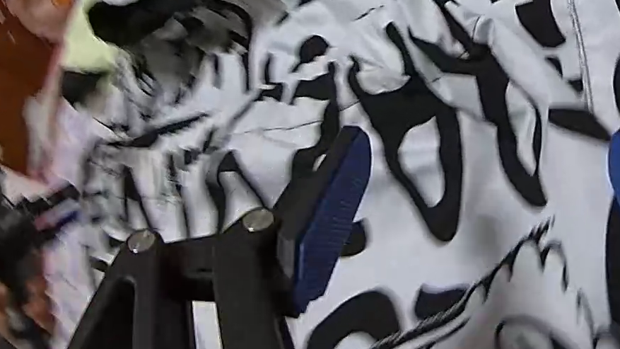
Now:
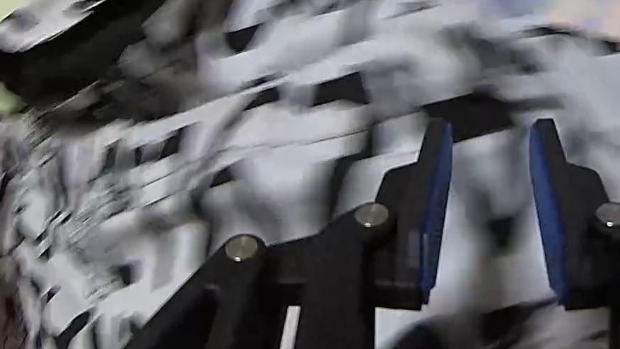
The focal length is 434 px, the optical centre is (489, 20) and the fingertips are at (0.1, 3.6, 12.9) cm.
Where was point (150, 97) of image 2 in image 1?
[234, 14]
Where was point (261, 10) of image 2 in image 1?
out of view
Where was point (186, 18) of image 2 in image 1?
out of view
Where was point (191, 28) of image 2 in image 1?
out of view
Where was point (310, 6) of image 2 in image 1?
out of view
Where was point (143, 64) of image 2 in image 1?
out of view
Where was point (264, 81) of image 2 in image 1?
out of view
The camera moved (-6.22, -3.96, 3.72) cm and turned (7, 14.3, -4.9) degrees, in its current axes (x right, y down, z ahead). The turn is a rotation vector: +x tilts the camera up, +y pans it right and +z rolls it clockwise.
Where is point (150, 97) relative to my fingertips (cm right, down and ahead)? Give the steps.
Same point in image 1: (234, 14)
Lens distortion: too large to triangulate
Depth by eye ≈ 21.4 cm
Right of the camera ≈ -21.9 cm
Down from the camera ≈ 5.0 cm
Offset = (right, down, depth) − fingertips = (-21.9, 5.0, 21.4) − (0.1, 3.6, 12.9) = (-22.0, 1.4, 8.5) cm
Between the fingers? no
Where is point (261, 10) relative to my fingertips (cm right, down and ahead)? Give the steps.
Same point in image 1: out of view, so can't triangulate
Depth by eye ≈ 23.0 cm
Right of the camera ≈ -13.4 cm
Down from the camera ≈ -0.6 cm
Offset = (right, down, depth) − fingertips = (-13.4, -0.6, 23.0) − (0.1, 3.6, 12.9) = (-13.5, -4.2, 10.1) cm
Between the fingers? no
